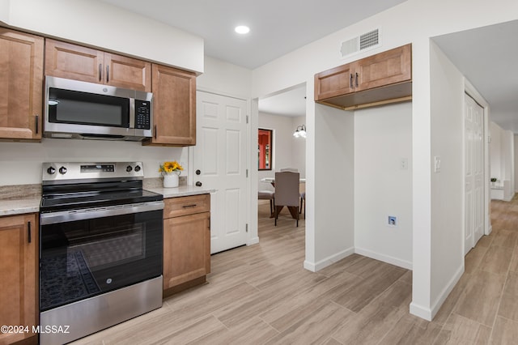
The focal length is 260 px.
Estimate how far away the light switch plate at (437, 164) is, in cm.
212.5
